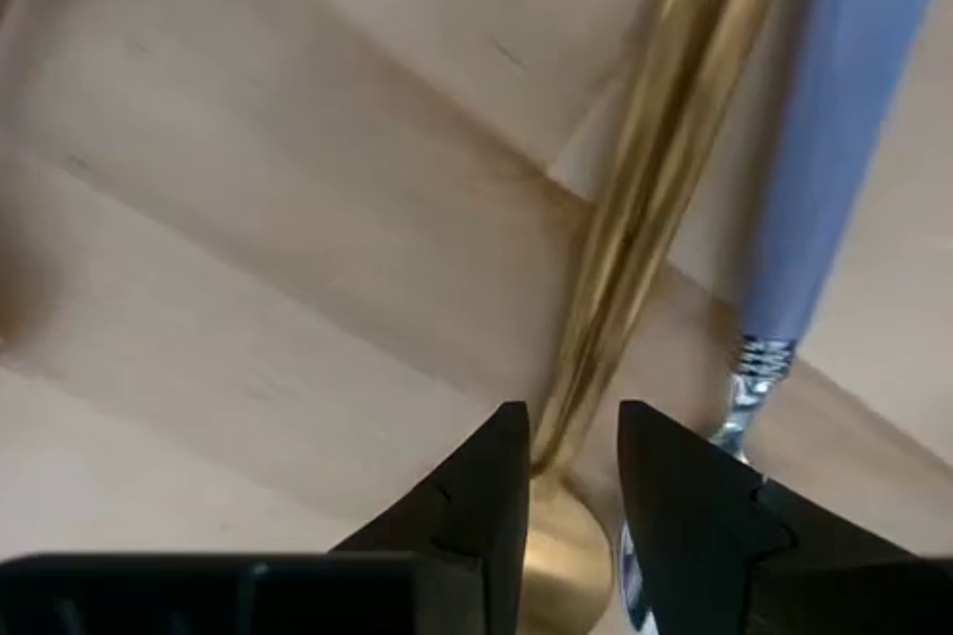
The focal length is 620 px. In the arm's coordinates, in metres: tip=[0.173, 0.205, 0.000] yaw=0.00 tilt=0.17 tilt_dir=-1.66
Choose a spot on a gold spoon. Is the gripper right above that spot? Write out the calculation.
Gold spoon: at (652, 198)
Going straight down, the gripper lands at: (579, 393)
Gap right in the picture ≈ 0.010 m
Gap up in the picture ≈ 0.037 m
Picture right, in the arm's axes = (cos(yaw), sin(yaw)) = (cos(0.00), sin(0.00)) = (1.000, 0.000)
Picture up, in the arm's axes = (-sin(yaw), cos(yaw)) = (0.000, 1.000)
Move = gap right × picture right + gap up × picture up = 0.010 × (1.000, 0.000) + 0.037 × (0.000, 1.000) = (0.010, 0.037) m
Target = tip + move = (0.173, 0.205) + (0.010, 0.037) = (0.183, 0.242) m
Length of the move = √(0.010² + 0.037²) = 0.038 m
Lined up (within 0.02 m)? 0.038 ≥ 0.02, so no
